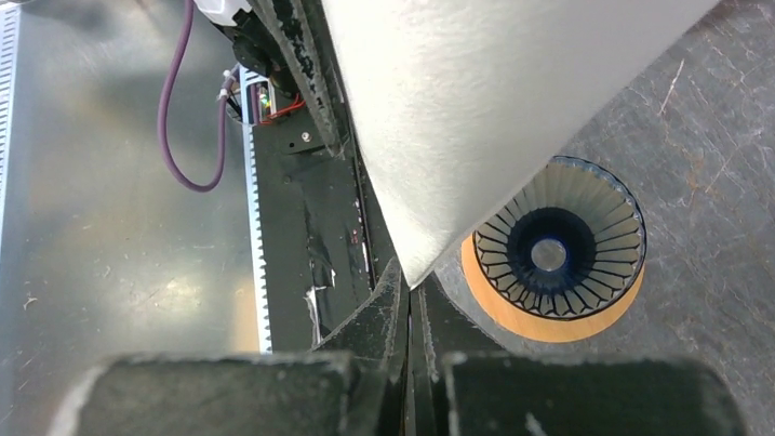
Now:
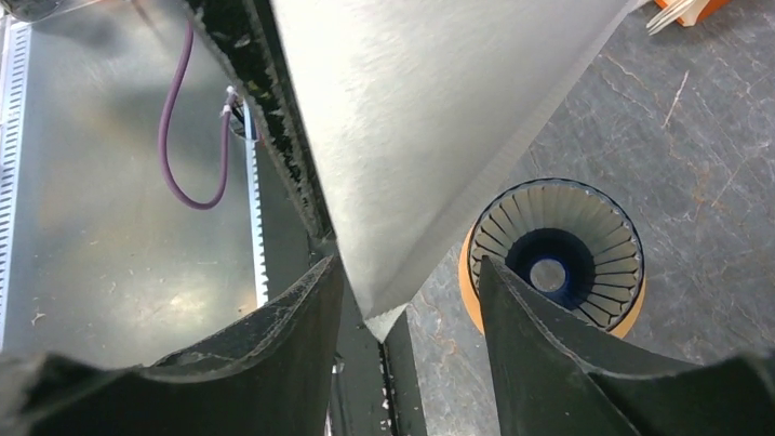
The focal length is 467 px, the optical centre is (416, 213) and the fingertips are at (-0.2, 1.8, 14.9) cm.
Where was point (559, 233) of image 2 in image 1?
[561, 212]
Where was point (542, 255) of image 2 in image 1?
[543, 235]
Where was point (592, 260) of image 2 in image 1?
[593, 238]
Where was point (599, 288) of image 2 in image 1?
[600, 265]
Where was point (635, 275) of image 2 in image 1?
[637, 250]
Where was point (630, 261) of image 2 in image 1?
[632, 237]
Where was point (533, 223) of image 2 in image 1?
[536, 202]
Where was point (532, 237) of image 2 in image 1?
[534, 216]
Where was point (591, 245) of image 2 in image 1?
[592, 223]
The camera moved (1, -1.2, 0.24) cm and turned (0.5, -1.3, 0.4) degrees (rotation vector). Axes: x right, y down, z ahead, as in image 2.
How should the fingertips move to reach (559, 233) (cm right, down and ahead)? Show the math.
In image 1: (561, 212)
Lens distortion: small
With the camera's turn undone = (561, 212) rotated by (-0.5, 1.3, -0.4) degrees = (573, 215)
Parallax in y = 215 - 233 = -18 px
Pixels from centre = 215 - 213 = 2 px
Depth = (focal length · move down - pixels from centre · move ahead) / parallax = (467 · (-1.2) - 2 · 0.24) / (-18) = (-560.4 - 0.48) / (-18) = -560.88 / (-18) = 31.2 cm
Right of the camera = (x - centre x) · depth / focal length = (559 - 416) · 31.2 / 467 = 9.6 cm
Down from the camera = (y - centre y) · depth / focal length = (233 - 213) · 31.2 / 467 = 1.3 cm
From the fingertips = (right, down, depth) - fingertips = (9.6, 1.3, 31.2) - (-0.2, 1.8, 14.9) = (9.8, -0.5, 16.3) cm
Is that point where the fingertips would close? no
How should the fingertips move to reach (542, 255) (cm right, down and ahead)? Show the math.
In image 1: (543, 235)
Lens distortion: small
With the camera's turn undone = (543, 235) rotated by (-0.5, 1.3, -0.4) degrees = (555, 238)
Parallax in y = 238 - 255 = -17 px
Pixels from centre = 238 - 213 = 25 px
Depth = (focal length · move down - pixels from centre · move ahead) / parallax = (467 · (-1.2) - 25 · 0.24) / (-17) = (-560.4 - 6) / (-17) = -566.4 / (-17) = 33.3 cm
Right of the camera = (x - centre x) · depth / focal length = (542 - 416) · 33.3 / 467 = 9.0 cm
Down from the camera = (y - centre y) · depth / focal length = (255 - 213) · 33.3 / 467 = 3.0 cm
From the fingertips = (right, down, depth) - fingertips = (9.0, 3.0, 33.3) - (-0.2, 1.8, 14.9) = (9.2, 1.2, 18.4) cm
Is that point where the fingertips would close? no
